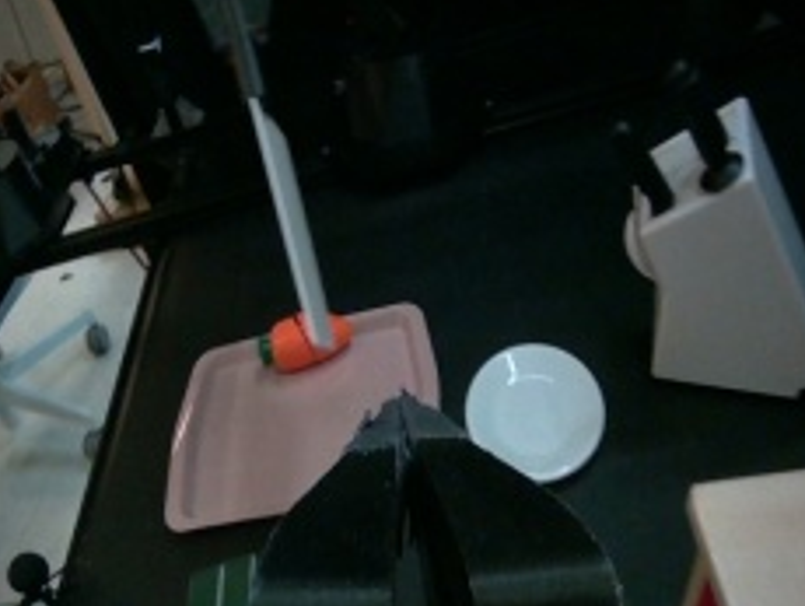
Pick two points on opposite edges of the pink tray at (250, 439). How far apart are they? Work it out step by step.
Real size ≈ 23.2 cm
Edge pixels: (174, 448), (436, 385)
Apparent size = sqrt((436 - 174)^2 + (448 - 385)^2) = 269 px
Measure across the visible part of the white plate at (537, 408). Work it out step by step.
Real size ≈ 9.9 cm
Edge pixels: (482, 372), (597, 446)
Apparent size = sqrt((597 - 482)^2 + (446 - 372)^2) = 137 px
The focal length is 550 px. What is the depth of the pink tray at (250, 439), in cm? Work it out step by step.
Distance = focal length * real size / apparent size = 550 * 23.2 / 269 = 47.4 cm
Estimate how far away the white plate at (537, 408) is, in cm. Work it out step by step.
Distance = focal length * real size / apparent size = 550 * 9.9 / 137 = 39.7 cm
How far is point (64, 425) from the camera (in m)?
1.611
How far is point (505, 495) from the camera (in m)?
0.093
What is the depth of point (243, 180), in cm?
74.3
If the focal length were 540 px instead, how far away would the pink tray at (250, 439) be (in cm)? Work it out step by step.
Distance = focal length * real size / apparent size = 540 * 23.2 / 269 = 46.6 cm
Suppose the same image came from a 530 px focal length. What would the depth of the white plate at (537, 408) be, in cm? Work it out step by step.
Distance = focal length * real size / apparent size = 530 * 9.9 / 137 = 38.3 cm
